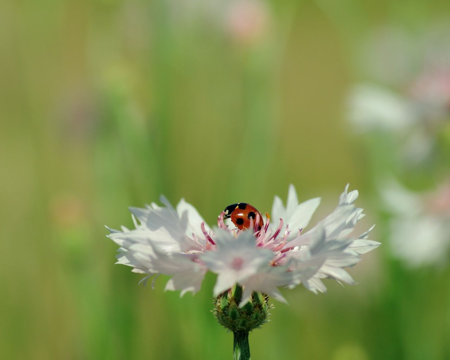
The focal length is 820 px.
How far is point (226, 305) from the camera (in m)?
0.13
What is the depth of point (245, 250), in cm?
12.5
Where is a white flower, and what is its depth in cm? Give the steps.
Location: (245, 248)
Edges: (119, 250), (378, 243)
Size in pixels = √((378 − 119)² + (250 − 243)²) = 259 px
Physical size ≈ 4.2 cm
Depth = focal length × physical size ÷ size in pixels = 820 × 4.2 ÷ 259 = 13.3 cm
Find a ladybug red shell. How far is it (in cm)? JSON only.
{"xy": [242, 215], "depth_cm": 14.4}
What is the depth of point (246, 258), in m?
0.13
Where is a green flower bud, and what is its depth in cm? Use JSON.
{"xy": [243, 313], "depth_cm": 13.3}
